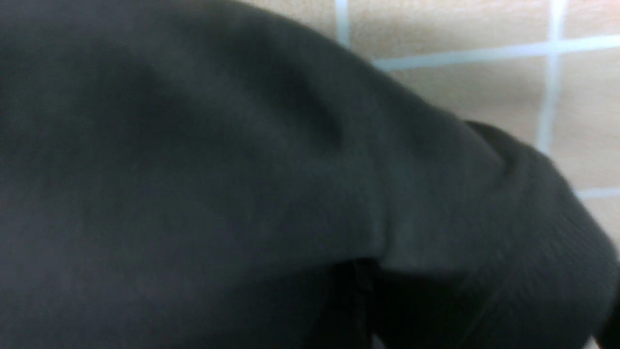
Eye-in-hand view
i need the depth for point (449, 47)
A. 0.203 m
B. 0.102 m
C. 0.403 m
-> B. 0.102 m
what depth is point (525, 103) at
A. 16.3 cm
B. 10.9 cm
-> B. 10.9 cm
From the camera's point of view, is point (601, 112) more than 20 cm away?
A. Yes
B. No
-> B. No
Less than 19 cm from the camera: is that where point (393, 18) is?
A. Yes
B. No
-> A. Yes
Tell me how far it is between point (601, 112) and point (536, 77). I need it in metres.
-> 0.020 m
